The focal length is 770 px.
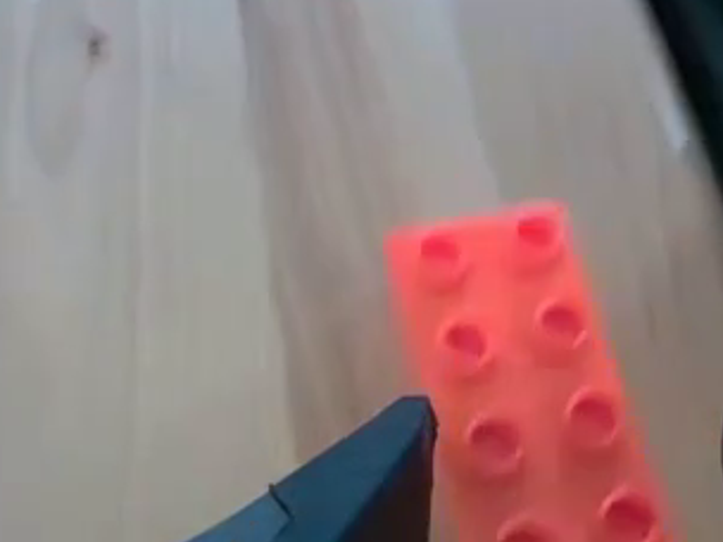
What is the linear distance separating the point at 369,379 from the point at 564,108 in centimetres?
8.3

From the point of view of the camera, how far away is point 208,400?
148 millimetres

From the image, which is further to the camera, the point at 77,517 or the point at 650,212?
the point at 650,212

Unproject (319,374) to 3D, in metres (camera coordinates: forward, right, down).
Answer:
(0.150, -0.007, 0.020)

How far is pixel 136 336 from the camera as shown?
154 mm

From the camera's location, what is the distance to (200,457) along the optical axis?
14.3 cm

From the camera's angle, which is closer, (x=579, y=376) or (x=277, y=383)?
(x=579, y=376)

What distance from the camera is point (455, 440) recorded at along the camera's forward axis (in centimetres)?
12.4

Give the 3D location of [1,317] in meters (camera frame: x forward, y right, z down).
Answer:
(0.156, -0.065, 0.009)

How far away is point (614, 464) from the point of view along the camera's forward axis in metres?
0.121

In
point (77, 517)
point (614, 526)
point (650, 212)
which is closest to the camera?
point (614, 526)

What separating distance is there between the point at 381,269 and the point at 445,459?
0.049 m

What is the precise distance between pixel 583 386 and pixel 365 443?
0.171 feet

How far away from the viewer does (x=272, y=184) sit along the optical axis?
0.170 m

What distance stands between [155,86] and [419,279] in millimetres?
82

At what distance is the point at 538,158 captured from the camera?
0.174 metres

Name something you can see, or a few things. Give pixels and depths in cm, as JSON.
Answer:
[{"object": "red-orange block", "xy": [529, 414], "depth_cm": 12.5}]

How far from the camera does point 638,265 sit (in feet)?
0.528
